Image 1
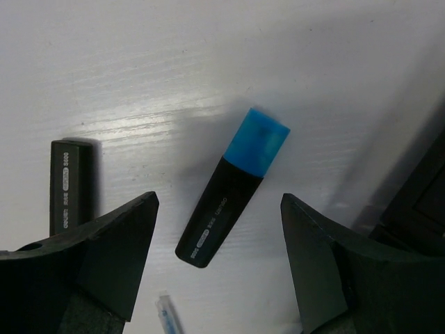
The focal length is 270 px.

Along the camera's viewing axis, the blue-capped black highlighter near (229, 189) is 16 cm out.
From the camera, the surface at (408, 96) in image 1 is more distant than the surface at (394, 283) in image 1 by 11 cm.
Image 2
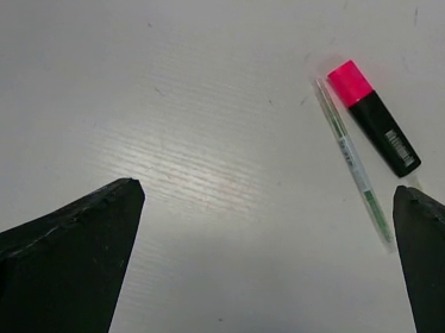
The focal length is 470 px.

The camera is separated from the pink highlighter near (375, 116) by 36 cm.
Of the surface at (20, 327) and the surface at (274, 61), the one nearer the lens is the surface at (20, 327).
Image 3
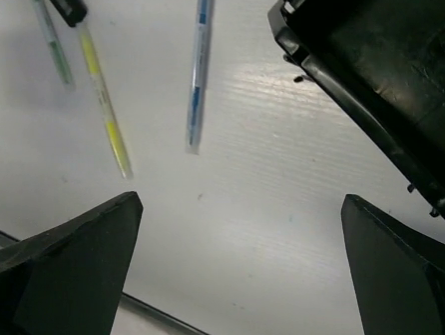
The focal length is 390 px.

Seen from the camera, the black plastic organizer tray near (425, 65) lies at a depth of 22 cm.
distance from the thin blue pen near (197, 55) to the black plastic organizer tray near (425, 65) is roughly 17 cm
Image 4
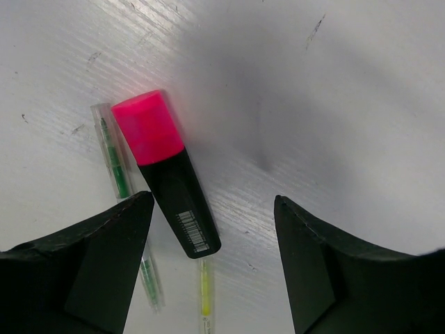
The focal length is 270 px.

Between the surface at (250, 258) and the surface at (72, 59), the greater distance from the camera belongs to the surface at (250, 258).
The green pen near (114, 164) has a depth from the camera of 15 cm.
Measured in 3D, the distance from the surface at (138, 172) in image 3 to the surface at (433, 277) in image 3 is 30 cm.
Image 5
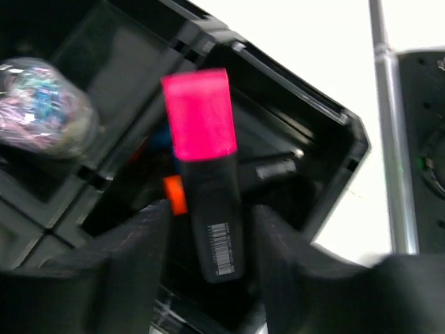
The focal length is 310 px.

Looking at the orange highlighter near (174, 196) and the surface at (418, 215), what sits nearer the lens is the orange highlighter near (174, 196).
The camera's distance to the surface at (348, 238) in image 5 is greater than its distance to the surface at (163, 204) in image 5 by 11 cm.
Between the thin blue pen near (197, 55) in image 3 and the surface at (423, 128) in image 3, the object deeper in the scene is the thin blue pen near (197, 55) in image 3.
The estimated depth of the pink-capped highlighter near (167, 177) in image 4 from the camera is 15 cm.
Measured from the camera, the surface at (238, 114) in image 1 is 16 cm away.
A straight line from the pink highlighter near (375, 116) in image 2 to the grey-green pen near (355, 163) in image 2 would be 4 cm long.
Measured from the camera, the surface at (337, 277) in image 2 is 36 cm away.
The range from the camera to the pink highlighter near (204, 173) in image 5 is 13 cm.
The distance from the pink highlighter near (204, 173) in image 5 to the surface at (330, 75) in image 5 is 19 cm.
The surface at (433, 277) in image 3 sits 7 cm from the camera.
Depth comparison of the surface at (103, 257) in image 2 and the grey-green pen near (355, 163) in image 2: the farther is the grey-green pen near (355, 163) in image 2.
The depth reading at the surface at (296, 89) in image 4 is 15 cm.
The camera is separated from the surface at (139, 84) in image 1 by 16 cm.
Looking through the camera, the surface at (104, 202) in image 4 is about 17 cm away.
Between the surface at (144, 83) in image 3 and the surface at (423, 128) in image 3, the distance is 23 cm.
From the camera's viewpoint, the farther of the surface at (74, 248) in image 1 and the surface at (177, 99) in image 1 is the surface at (177, 99) in image 1.
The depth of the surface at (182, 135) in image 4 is 15 cm.
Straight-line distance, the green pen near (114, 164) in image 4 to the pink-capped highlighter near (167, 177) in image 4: 3 cm.
